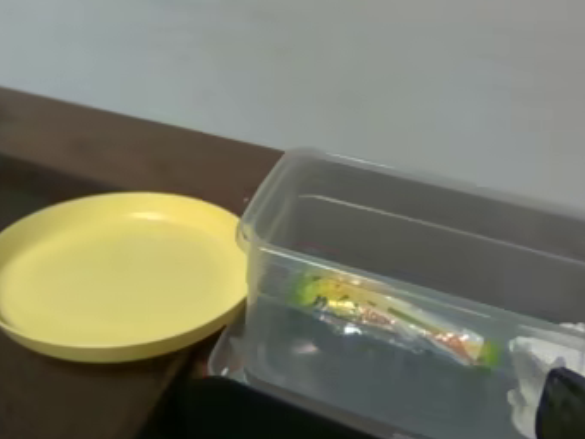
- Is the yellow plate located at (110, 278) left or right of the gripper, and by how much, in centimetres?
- Left 10.0 centimetres
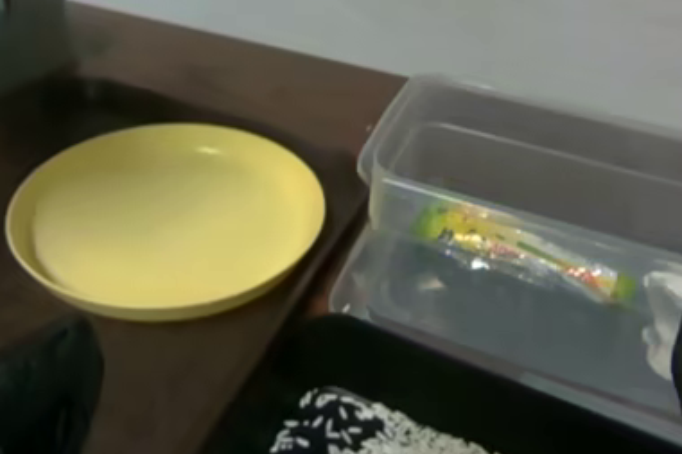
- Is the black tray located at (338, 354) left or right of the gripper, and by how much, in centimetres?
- Left 1.9 centimetres
